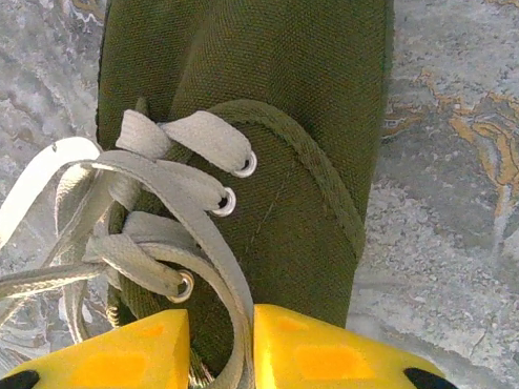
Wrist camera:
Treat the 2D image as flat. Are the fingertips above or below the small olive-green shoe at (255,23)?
below

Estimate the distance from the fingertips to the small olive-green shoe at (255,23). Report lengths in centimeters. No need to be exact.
8 centimetres

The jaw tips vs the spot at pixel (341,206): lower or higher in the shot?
lower

